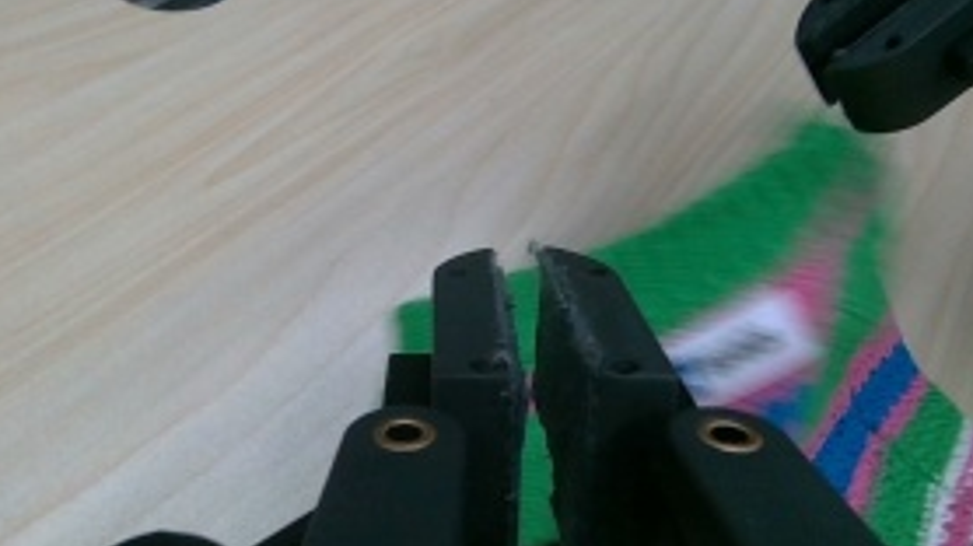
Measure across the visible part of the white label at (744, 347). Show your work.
Actual size ≈ 2.5 cm
Edges: (727, 313), (764, 388)
Apparent size = sqrt((764 - 727)^2 + (388 - 313)^2) = 84 px
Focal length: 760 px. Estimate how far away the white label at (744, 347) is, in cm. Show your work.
Depth = focal length * actual size / apparent size = 760 * 2.5 / 84 = 22.6 cm
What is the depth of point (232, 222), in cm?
22.9
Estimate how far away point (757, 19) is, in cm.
34.0
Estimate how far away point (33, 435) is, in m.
0.182
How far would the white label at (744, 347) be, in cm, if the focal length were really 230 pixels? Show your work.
Depth = focal length * actual size / apparent size = 230 * 2.5 / 84 = 6.8 cm
